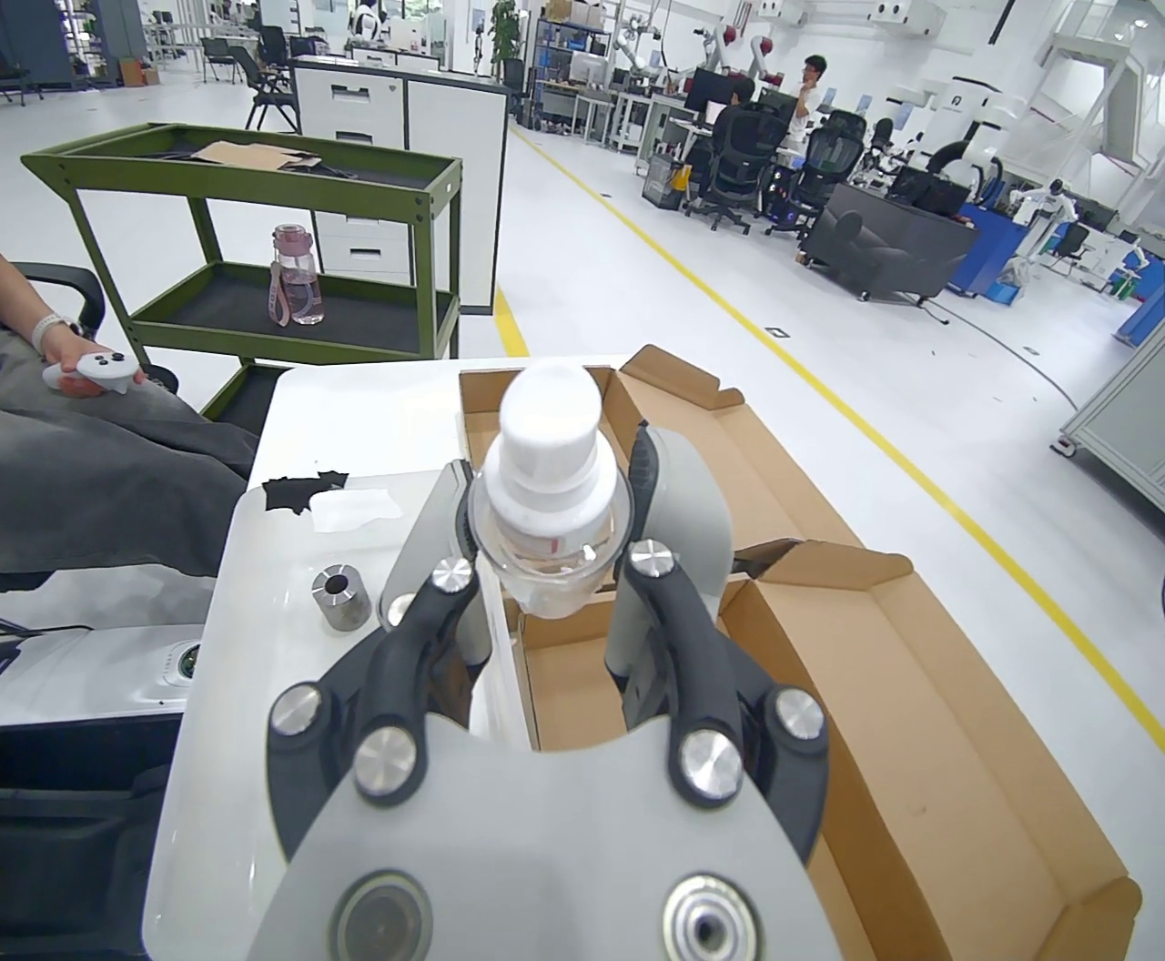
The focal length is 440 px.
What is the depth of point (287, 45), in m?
3.843
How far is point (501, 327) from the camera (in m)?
1.968
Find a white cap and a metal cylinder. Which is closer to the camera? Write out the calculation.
White cap: pixel (552, 471), depth ≈ 8.1 cm
Metal cylinder: pixel (338, 589), depth ≈ 36.9 cm
Depths: 8.1 < 36.9
Answer: white cap
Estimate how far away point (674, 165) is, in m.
3.945
